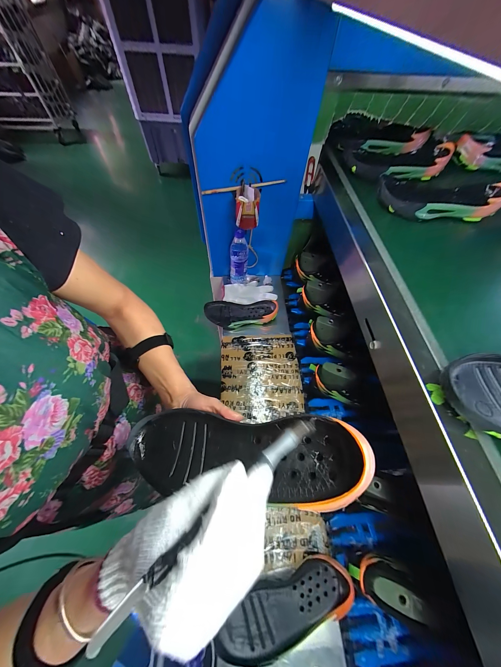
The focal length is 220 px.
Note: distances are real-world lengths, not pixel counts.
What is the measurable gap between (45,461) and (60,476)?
44 mm

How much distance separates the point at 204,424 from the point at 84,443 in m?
0.147

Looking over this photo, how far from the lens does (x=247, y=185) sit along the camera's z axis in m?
0.575

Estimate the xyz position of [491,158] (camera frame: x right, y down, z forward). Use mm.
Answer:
(657, -479, 591)

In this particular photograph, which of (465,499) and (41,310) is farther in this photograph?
(465,499)

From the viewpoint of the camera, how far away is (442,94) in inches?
18.93

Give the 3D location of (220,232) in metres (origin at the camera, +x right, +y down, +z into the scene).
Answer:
(-0.100, -0.340, 0.722)

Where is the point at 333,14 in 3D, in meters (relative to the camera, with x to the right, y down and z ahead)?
(0.113, -0.438, 0.292)

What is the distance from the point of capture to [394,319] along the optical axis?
0.334 meters

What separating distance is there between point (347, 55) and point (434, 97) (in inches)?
10.45

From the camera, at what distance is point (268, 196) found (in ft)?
2.046

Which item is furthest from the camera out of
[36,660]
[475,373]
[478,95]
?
[478,95]

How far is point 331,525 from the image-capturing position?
532mm

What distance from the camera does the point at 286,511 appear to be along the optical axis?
1.689 ft

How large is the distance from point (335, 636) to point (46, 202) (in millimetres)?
1320

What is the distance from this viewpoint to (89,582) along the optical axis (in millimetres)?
187

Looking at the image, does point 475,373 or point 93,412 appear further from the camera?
point 475,373

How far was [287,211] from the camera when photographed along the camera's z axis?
67.9 centimetres

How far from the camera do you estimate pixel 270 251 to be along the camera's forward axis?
2.624 ft

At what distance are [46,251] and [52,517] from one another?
0.364m

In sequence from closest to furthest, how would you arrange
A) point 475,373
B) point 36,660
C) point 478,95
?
point 36,660, point 475,373, point 478,95

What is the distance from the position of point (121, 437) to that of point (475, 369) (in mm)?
512
